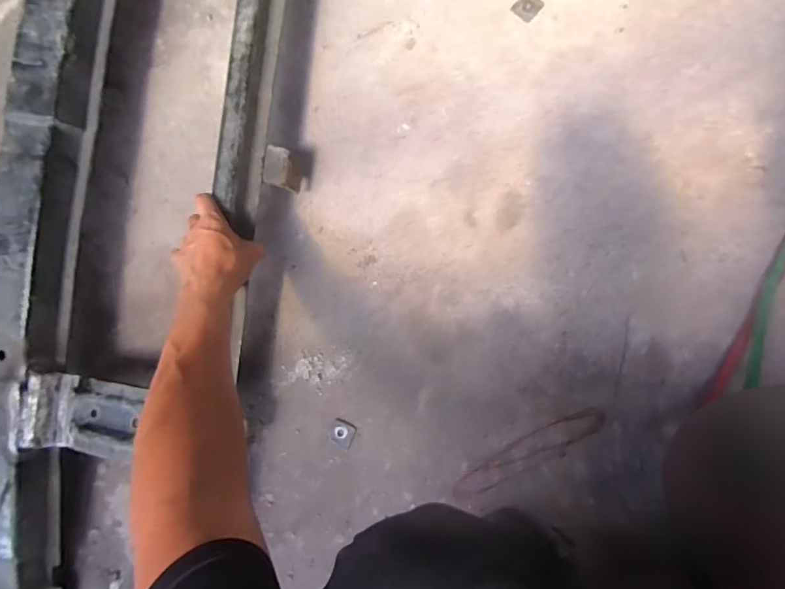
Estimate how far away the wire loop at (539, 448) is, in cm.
61.0
